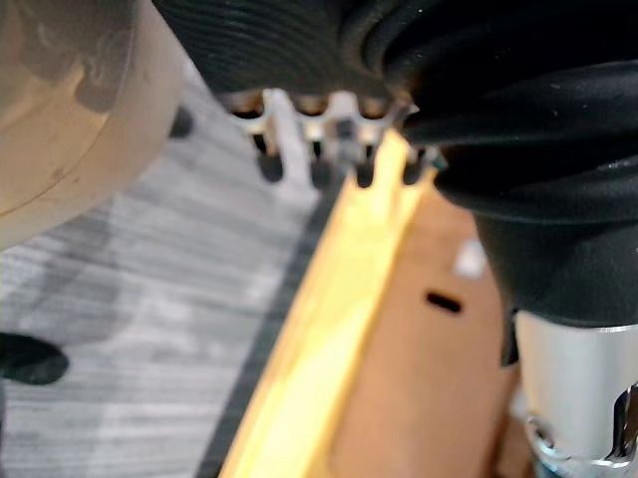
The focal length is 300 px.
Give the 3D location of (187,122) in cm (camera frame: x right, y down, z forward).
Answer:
(-25.0, -22.4, 54.2)

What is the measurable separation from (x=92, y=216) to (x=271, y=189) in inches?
12.51

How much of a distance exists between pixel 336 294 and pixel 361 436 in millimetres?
267

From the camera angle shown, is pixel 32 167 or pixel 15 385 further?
pixel 15 385

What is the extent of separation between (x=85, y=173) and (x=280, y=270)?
0.59 metres

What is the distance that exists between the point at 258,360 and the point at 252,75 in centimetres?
74.0

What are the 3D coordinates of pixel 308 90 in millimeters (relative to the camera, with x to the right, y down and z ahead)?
(-5, -45, 86)

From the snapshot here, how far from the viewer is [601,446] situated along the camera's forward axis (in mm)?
139

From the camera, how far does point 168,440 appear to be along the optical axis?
0.65 meters

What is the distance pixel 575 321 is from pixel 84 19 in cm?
15.9

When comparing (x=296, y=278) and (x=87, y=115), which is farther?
(x=296, y=278)

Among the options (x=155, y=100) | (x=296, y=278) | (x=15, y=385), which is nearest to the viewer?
(x=155, y=100)

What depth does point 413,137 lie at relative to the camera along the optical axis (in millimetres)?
76

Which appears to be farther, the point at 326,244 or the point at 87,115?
the point at 326,244

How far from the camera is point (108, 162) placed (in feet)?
0.45

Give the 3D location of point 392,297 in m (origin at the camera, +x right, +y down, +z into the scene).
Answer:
(0.129, 0.097, 0.603)

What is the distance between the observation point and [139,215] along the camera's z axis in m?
0.53

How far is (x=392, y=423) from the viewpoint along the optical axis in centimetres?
52.6

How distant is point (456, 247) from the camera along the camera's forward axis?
1.761ft

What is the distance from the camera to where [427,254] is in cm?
57.6

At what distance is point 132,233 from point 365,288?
1.416 feet

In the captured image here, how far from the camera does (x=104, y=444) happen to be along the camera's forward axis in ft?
1.88

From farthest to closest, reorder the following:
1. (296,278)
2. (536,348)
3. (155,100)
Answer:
1. (296,278)
2. (155,100)
3. (536,348)
